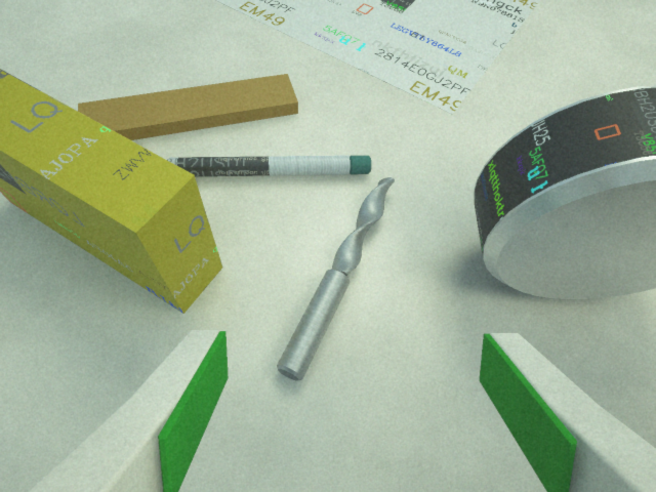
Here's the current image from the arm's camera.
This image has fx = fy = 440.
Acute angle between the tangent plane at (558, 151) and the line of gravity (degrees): 41
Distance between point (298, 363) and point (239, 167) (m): 0.10
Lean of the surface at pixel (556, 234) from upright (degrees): 0
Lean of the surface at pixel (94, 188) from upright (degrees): 90
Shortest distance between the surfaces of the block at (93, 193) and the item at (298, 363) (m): 0.04
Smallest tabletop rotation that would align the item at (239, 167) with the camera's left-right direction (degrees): 4
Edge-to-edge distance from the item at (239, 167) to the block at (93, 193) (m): 0.02
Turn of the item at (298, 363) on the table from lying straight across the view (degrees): 65
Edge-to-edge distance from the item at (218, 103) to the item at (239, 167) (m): 0.02
